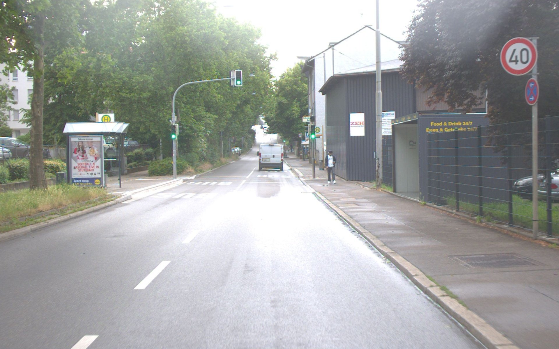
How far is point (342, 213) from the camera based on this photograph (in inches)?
1015

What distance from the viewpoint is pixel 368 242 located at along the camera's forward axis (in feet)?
57.4

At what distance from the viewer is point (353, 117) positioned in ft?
177

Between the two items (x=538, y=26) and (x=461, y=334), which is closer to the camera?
(x=461, y=334)

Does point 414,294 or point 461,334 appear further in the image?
point 414,294

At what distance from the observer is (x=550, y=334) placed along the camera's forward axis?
26.2 feet

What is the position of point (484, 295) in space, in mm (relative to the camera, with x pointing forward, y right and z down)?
(10220, 2113, 1269)

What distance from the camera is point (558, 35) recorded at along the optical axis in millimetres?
18597

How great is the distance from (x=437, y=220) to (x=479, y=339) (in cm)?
1306

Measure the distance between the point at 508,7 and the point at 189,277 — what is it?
22.8 feet

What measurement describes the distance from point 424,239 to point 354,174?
37.7 m

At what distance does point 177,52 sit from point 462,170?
50.9 metres

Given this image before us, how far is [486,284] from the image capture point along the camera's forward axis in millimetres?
10985

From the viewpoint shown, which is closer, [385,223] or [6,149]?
[385,223]

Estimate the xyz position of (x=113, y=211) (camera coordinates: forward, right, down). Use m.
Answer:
(26.38, -4.36, 1.07)

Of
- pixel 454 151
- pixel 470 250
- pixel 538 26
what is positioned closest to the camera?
pixel 470 250

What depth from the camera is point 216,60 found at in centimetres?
6837

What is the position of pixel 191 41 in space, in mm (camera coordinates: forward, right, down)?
(64154, -5539, -8310)

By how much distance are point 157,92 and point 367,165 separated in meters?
17.1

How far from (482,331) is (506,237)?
8243 millimetres

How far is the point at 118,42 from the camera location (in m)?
30.4

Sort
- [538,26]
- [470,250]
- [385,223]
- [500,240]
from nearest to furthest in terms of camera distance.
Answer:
[470,250], [500,240], [538,26], [385,223]

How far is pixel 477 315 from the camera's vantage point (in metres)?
9.29
